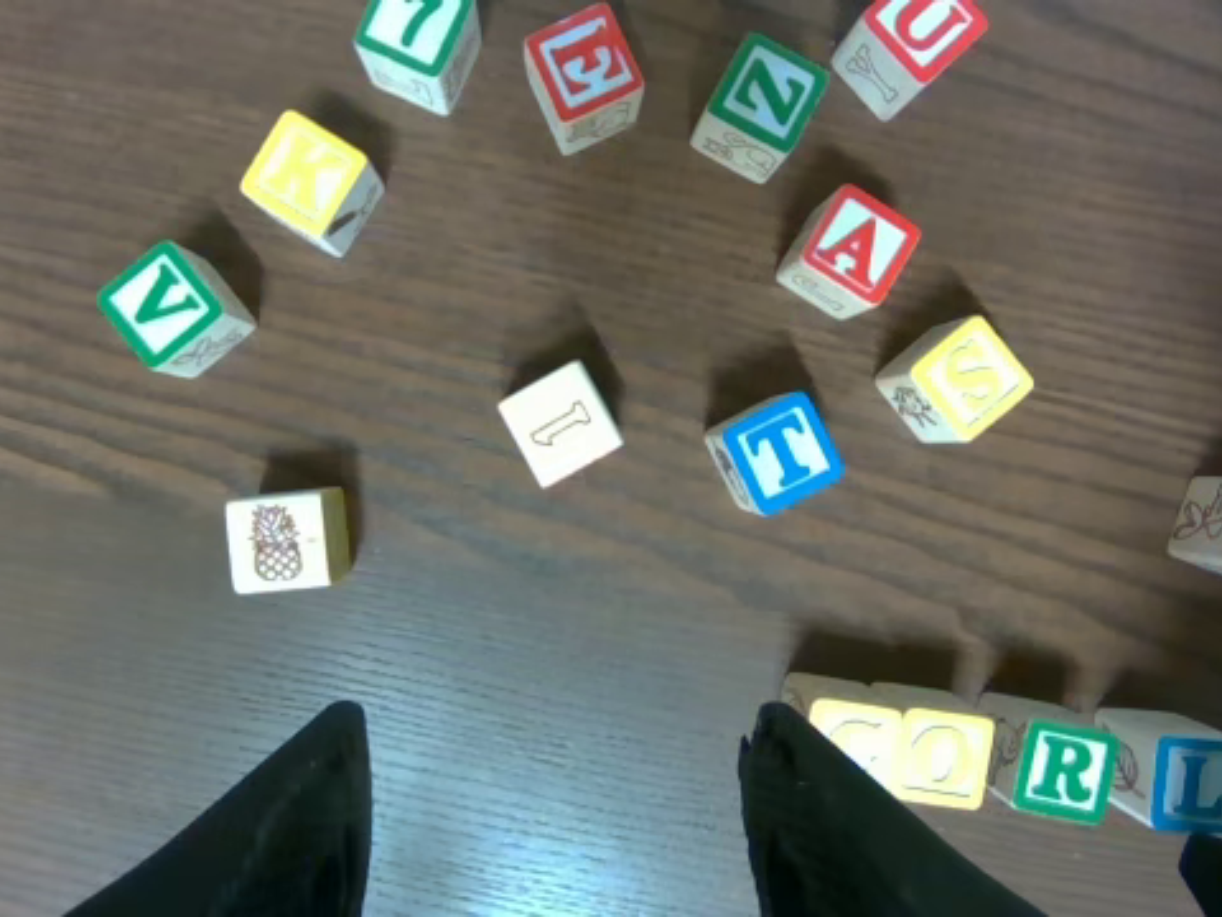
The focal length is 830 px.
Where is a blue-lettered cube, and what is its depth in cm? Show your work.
Location: (775, 449)
Endpoints: (751, 407), (798, 501)
Size in the image = √((798 − 751)² + (501 − 407)²) = 105 px
True size ≈ 3.3 cm
Distance = focal length × true size ÷ size in the image = 830 × 3.3 ÷ 105 = 26.1 cm
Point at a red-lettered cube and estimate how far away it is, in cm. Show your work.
Location: (859, 238)
Endpoints: (818, 304), (880, 205)
Size in the image = √((880 − 818)² + (304 − 205)²) = 117 px
True size ≈ 3.6 cm
Distance = focal length × true size ÷ size in the image = 830 × 3.6 ÷ 117 = 25.5 cm
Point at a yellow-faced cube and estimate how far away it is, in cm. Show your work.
Location: (955, 383)
Endpoints: (905, 422), (1002, 344)
Size in the image = √((1002 − 905)² + (422 − 344)²) = 124 px
True size ≈ 3.9 cm
Distance = focal length × true size ÷ size in the image = 830 × 3.9 ÷ 124 = 26.1 cm
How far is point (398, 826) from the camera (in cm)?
29.0
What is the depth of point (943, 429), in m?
0.267
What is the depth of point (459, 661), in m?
0.289
